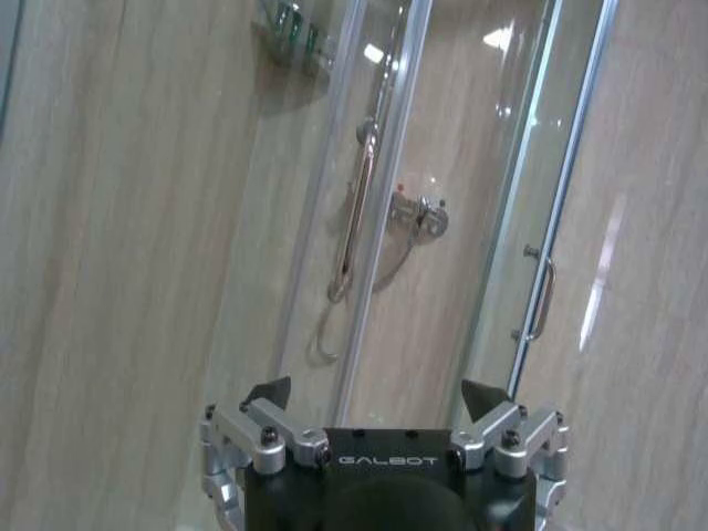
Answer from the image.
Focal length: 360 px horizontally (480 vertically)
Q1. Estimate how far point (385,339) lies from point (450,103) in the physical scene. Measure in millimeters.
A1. 313

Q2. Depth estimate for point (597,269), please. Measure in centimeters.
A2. 63.1

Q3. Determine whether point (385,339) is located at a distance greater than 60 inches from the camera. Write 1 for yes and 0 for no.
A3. 0

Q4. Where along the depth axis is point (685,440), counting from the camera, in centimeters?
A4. 65.0

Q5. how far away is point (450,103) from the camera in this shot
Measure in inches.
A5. 23.2

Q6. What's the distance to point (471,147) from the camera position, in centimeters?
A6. 59.2

